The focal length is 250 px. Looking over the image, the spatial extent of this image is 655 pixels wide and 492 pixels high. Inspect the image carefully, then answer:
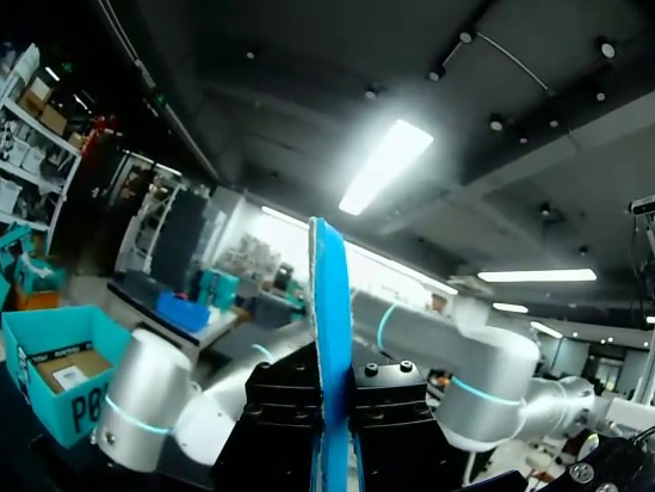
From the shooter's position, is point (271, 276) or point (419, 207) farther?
point (271, 276)

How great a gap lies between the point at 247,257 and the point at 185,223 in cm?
337.6

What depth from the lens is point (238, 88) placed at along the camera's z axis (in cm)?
284.0

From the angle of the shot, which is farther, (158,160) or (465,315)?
(465,315)

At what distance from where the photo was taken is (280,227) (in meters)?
5.346

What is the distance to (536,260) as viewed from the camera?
313.8cm

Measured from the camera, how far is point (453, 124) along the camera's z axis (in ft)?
6.736

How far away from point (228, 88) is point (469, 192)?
3.403 m

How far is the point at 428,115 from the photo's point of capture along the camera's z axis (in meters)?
2.125

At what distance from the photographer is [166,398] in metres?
0.210

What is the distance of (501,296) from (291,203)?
522.2 cm

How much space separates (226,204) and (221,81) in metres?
2.915

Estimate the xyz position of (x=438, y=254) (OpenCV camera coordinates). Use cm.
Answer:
(236.3, 18.4, 502.3)

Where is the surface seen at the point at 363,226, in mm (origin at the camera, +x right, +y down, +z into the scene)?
(734, -404, 5139)

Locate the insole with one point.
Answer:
[328, 318]

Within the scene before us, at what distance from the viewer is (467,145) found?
2.187m

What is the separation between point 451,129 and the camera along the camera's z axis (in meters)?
2.127

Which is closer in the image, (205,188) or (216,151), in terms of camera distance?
(216,151)
